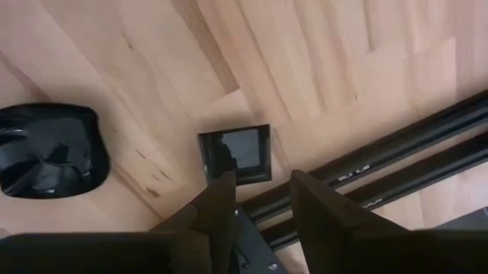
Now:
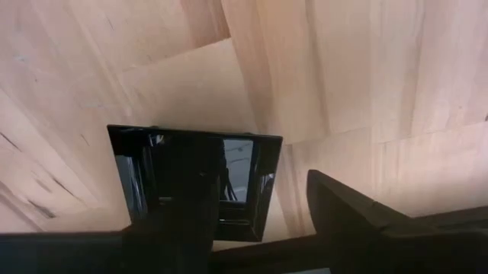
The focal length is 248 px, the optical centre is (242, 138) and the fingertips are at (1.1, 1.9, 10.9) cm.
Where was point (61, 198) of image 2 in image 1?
[163, 183]
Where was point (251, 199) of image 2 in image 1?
[262, 162]
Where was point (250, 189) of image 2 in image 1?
[260, 156]
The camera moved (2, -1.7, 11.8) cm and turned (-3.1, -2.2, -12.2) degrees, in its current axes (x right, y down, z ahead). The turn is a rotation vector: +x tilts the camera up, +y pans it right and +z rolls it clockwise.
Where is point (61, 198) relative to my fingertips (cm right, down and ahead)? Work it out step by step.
Match in image 1: (163, 183)
Lens distortion: small
Corrected for the turn = (163, 183) rotated by (3.1, 2.2, 12.2) degrees = (168, 153)
Parallax in x = 168 - 61 = 107 px
Pixels from centre = 168 - 242 = -74 px
Depth = (focal length * move right - pixels from centre * move ahead) / parallax = (248 * 2 - (-74) * 11.8) / 107 = (496 - (-873.2)) / 107 = 1369.2 / 107 = 12.8 cm
Right of the camera = (x - centre x) * depth / focal length = (61 - 242) * 12.8 / 248 = -9.3 cm
Down from the camera = (y - centre y) * depth / focal length = (198 - 138) * 12.8 / 248 = 3.1 cm
From the fingertips = (right, down, depth) - fingertips = (-9.3, 3.1, 12.8) - (1.1, 1.9, 10.9) = (-10.4, 1.2, 1.9) cm
Between the fingers? no
